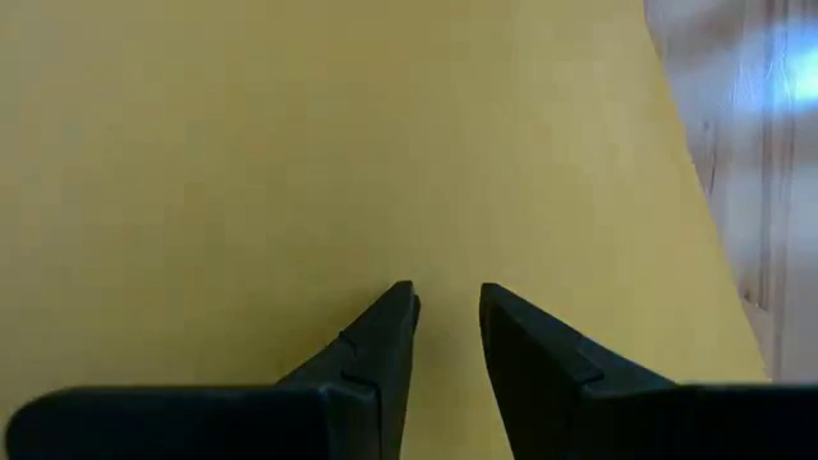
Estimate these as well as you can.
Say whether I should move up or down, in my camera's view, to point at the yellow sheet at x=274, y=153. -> Pointing the TCP at the yellow sheet at x=274, y=153 means moving it in the image up.
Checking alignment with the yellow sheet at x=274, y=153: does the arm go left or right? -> To reach the yellow sheet at x=274, y=153, the hand has to go left.
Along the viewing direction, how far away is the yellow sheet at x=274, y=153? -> The yellow sheet at x=274, y=153 sits 98 millimeters from the camera.
